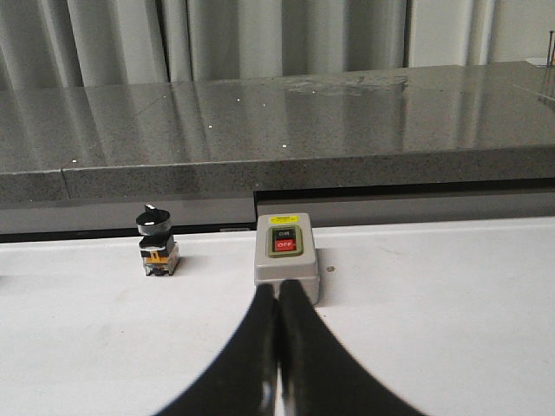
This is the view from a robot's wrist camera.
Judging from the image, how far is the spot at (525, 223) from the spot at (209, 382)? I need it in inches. 21.6 in
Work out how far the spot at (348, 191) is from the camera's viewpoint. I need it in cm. 53.1 cm
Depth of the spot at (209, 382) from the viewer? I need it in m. 0.069 m
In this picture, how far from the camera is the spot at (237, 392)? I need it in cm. 6.6 cm
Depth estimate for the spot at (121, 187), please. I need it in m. 0.509 m
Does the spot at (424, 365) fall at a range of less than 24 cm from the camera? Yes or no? no
